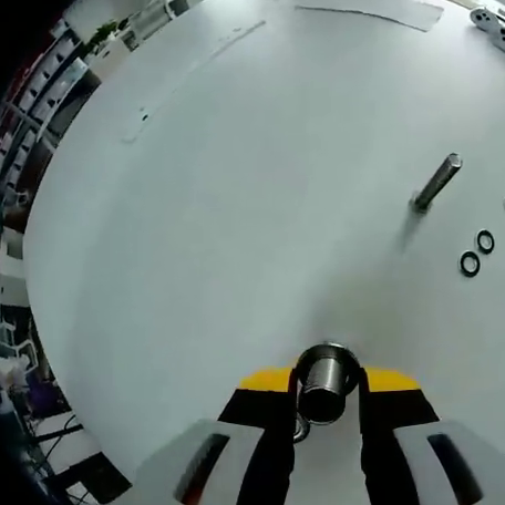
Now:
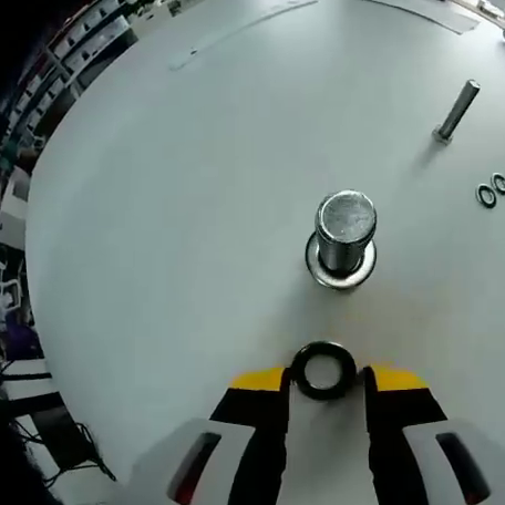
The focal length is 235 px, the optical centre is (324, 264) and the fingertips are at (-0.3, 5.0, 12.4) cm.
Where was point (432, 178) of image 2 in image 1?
[414, 255]
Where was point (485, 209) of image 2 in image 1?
[468, 278]
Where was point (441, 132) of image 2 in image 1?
[418, 202]
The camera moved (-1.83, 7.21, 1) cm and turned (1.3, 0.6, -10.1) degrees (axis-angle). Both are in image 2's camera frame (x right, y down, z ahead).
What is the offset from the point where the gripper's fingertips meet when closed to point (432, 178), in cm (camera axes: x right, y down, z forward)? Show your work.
In image 1: (414, 255)
Lens distortion: too large to triangulate
Estimated depth ≈ 14.3 cm
Right of the camera ≈ 7.5 cm
Down from the camera ≈ -6.0 cm
Offset = (right, down, depth) − fingertips = (7.5, -6.0, 14.3) − (-0.3, 5.0, 12.4) = (7.8, -11.0, 1.9) cm
Between the fingers? no
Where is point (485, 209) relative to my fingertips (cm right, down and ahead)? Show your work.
In image 1: (468, 278)
Lens distortion: too large to triangulate
Estimated depth ≈ 13.9 cm
Right of the camera ≈ 11.8 cm
Down from the camera ≈ -4.0 cm
Offset = (right, down, depth) − fingertips = (11.8, -4.0, 13.9) − (-0.3, 5.0, 12.4) = (12.1, -9.0, 1.5) cm
Between the fingers? no
